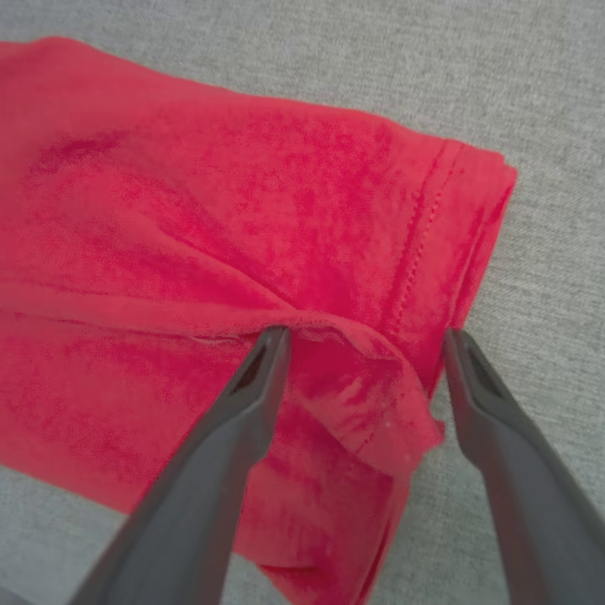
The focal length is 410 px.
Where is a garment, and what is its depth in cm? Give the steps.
Pixel: (91, 213)
Opposite edges: (57, 484), (172, 77)
Apparent span = sqrt((172 - 57)^2 + (484 - 77)^2) = 423 px
Physical span: about 13.9 cm
Distance = focal length * physical span / apparent span = 410 * 13.9 / 423 = 13.5 cm
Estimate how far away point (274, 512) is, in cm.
11.8
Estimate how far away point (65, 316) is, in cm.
13.2
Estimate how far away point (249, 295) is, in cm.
12.2
